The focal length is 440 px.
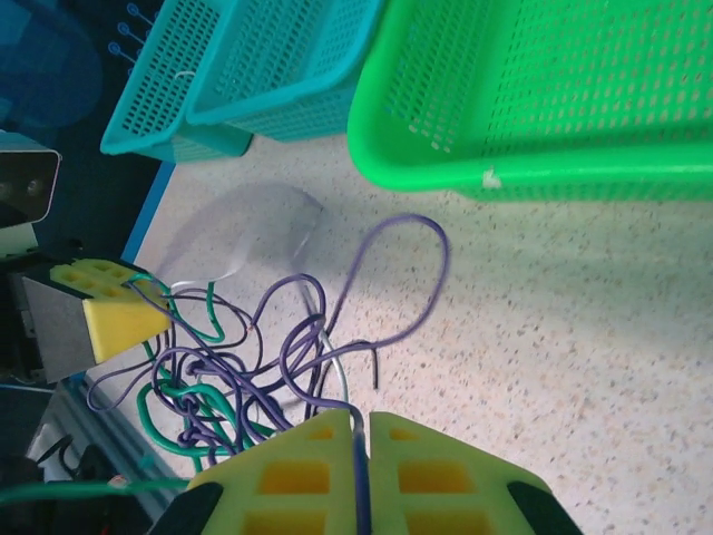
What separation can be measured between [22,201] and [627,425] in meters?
0.330

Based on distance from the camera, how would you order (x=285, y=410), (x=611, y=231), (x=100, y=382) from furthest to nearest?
(x=100, y=382)
(x=285, y=410)
(x=611, y=231)

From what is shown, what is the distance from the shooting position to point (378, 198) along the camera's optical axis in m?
0.385

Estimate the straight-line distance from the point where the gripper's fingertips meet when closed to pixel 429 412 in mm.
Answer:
209

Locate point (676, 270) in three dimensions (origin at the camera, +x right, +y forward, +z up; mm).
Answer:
(168, 228, 1)

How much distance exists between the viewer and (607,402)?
227 mm

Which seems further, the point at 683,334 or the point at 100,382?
the point at 100,382

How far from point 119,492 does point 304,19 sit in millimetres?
586

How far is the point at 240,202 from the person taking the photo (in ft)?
1.751

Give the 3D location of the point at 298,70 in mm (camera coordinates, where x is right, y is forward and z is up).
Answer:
(-72, 523, 242)

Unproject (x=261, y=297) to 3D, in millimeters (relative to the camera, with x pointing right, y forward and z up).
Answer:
(-99, 445, -26)

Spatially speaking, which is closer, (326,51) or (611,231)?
(611,231)

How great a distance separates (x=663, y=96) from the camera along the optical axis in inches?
10.09

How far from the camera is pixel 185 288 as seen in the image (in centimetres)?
54.7

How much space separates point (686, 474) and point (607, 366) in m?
0.057

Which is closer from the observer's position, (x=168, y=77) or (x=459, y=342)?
(x=459, y=342)

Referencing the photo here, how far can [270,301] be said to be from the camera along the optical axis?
43.4cm

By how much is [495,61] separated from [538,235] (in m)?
0.155

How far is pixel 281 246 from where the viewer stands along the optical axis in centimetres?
45.1

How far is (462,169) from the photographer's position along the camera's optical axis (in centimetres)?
21.3

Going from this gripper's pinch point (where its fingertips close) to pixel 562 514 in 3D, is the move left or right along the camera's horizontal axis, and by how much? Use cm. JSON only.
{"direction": "right", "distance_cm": 2.5}

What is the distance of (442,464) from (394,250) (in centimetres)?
28.7

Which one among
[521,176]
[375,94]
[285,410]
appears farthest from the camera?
[285,410]

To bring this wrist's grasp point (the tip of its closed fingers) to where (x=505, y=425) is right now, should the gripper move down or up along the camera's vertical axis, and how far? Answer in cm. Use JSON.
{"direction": "down", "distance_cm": 5.6}

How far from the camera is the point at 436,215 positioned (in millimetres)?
339

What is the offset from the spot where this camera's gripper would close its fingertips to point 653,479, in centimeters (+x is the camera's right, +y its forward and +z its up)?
(13.9, 11.3, -6.4)
